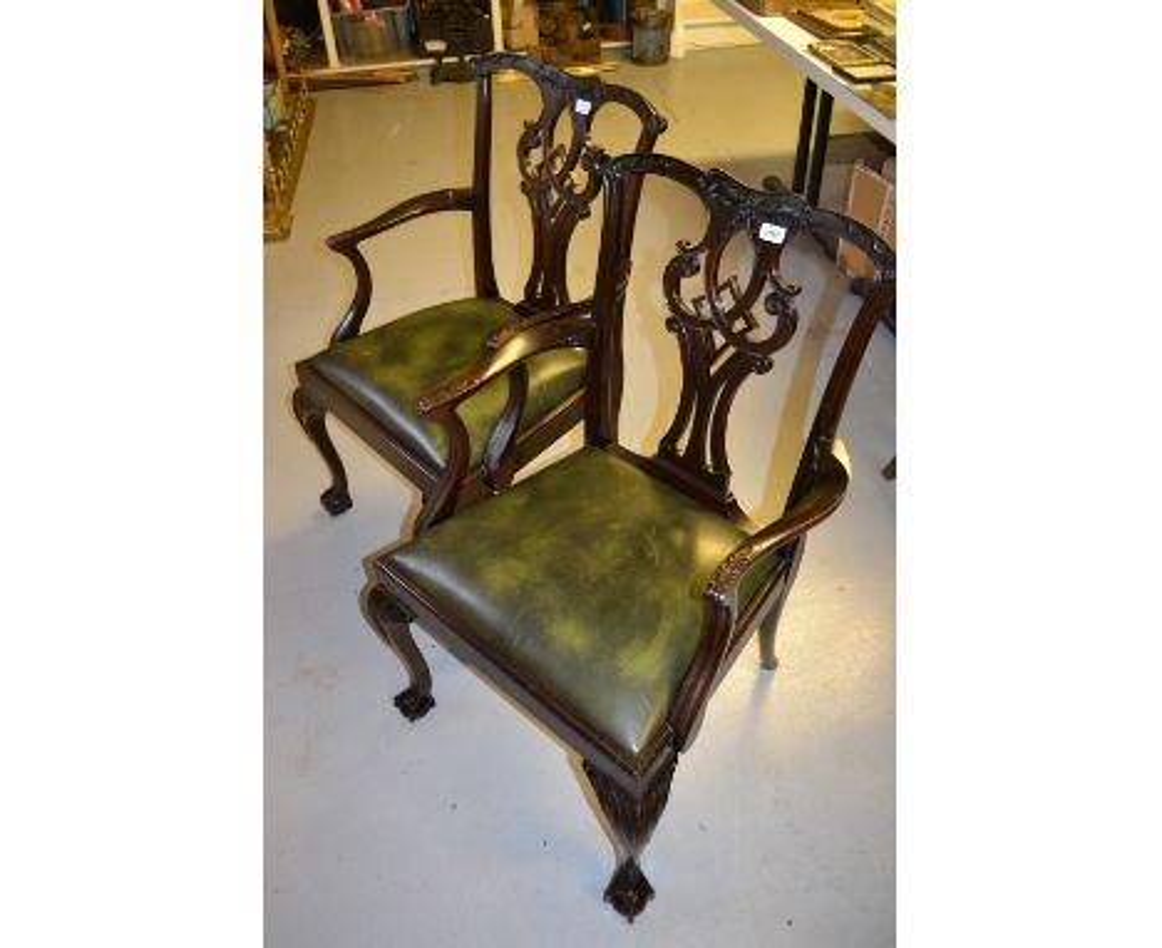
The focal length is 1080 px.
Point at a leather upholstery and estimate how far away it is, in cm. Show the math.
Position in the image: (579, 589)
Opposite edges: (396, 549), (698, 629)
Apparent size = √((698 − 396)² + (629 − 549)²) = 312 px
Actual size ≈ 43.0 cm
Distance = focal length × actual size / apparent size = 1080 × 43.0 / 312 = 148.8 cm
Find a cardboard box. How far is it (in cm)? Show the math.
Position in the image: (870, 214)
Opposite edges: (855, 276), (887, 160)
Apparent size = √((887 − 855)² + (276 − 160)²) = 120 px
Actual size ≈ 31.1 cm
Distance = focal length × actual size / apparent size = 1080 × 31.1 / 120 = 279.9 cm
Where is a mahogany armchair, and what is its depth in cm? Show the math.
Position in the image: (621, 519)
Opposite edges: (607, 899), (763, 192)
Apparent size = √((763 − 607)² + (899 − 192)²) = 724 px
Actual size ≈ 99.2 cm
Distance = focal length × actual size / apparent size = 1080 × 99.2 / 724 = 148.0 cm
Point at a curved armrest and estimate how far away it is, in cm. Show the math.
Position in the image: (731, 581)
Opposite edges: (671, 725), (837, 445)
Apparent size = √((837 − 671)² + (725 − 445)²) = 326 px
Actual size ≈ 40.9 cm
Distance = focal length × actual size / apparent size = 1080 × 40.9 / 326 = 135.5 cm
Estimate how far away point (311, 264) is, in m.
3.043
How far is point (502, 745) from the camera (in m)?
1.771
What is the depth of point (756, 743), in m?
1.766
